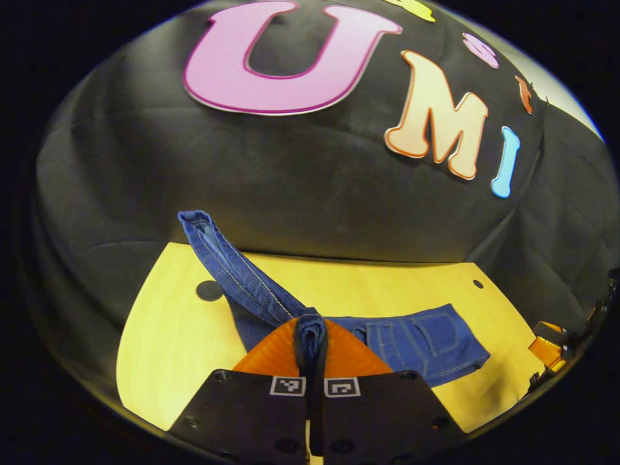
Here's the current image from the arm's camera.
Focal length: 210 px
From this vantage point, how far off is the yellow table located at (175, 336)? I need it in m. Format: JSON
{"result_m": 0.229}
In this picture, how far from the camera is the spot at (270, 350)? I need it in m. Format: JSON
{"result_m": 0.083}
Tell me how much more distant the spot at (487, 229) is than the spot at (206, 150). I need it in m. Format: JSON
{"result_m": 0.279}
